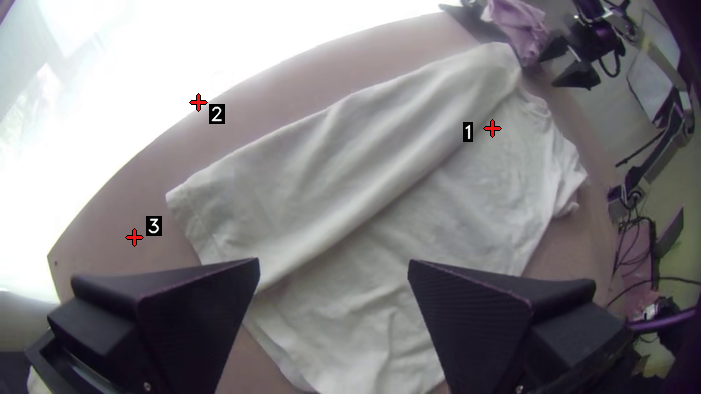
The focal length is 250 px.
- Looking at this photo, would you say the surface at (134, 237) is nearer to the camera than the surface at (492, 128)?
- Yes
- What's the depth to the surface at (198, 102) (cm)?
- It's 26.0cm away.
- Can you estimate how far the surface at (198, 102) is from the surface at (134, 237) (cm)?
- I'd say 17.5cm.
